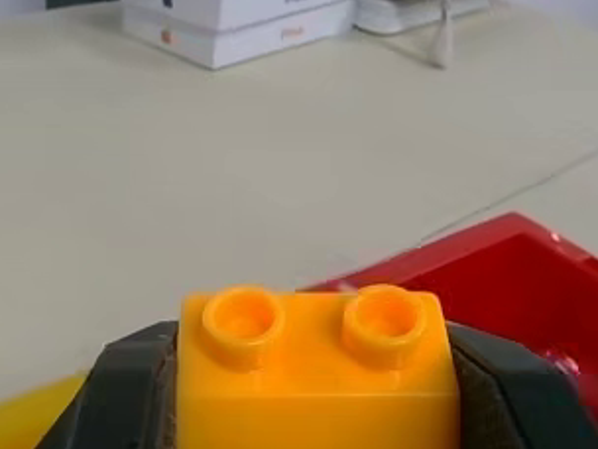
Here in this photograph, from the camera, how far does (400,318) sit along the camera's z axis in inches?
3.56

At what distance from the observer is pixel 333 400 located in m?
0.083

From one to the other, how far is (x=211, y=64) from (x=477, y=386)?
0.487 meters

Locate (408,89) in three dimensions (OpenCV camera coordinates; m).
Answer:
(0.076, -0.095, 0.571)

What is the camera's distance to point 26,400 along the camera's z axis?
0.149 m

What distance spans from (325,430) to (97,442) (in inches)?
1.02

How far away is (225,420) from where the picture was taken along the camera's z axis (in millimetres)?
82

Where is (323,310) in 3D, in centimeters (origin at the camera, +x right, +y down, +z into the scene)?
(0.3, 1.0, 9.2)

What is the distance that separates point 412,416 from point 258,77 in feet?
1.578

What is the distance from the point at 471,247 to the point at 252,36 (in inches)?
14.47

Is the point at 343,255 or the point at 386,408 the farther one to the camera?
the point at 343,255

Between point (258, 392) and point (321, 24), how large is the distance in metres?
0.581

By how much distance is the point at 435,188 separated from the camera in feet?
1.435

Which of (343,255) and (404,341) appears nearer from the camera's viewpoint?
(404,341)

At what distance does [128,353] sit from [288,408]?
18 millimetres

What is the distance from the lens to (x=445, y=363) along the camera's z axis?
0.087m

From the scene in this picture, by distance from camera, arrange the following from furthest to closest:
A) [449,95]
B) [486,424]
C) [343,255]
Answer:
[449,95]
[343,255]
[486,424]

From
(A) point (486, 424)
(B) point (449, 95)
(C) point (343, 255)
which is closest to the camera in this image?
(A) point (486, 424)

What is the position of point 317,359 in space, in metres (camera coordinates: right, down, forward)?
(0.002, 0.015, 0.087)

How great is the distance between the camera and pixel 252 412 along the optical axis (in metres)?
0.083

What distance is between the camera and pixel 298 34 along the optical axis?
61.2 centimetres

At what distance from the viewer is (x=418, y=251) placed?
233 mm

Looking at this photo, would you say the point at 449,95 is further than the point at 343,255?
Yes
